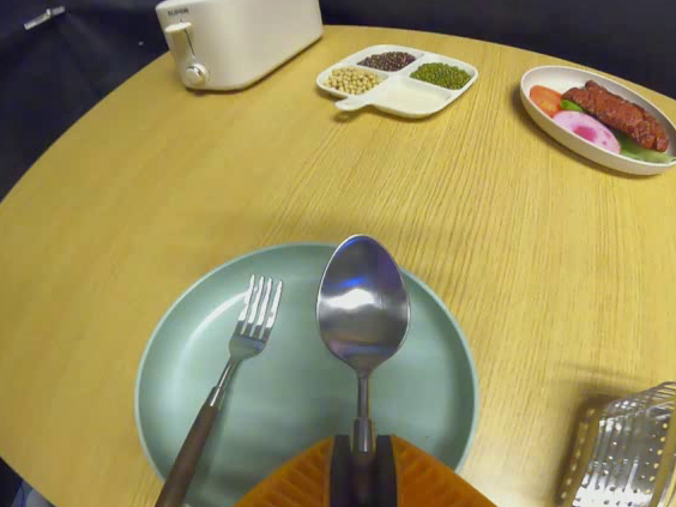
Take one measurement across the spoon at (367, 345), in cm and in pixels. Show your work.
True span ~ 3.3 cm
Edge pixels: (325, 345), (400, 345)
Apparent span = 400 - 325 = 75 px
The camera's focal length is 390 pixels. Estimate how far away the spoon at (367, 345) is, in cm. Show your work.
Depth = focal length * true span / apparent span = 390 * 3.3 / 75 = 17.2 cm
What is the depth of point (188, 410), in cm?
22.4
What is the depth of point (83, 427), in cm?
22.8
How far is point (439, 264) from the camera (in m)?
0.280
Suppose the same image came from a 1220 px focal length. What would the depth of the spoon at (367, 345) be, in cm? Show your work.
Depth = focal length * true span / apparent span = 1220 * 3.3 / 75 = 53.7 cm
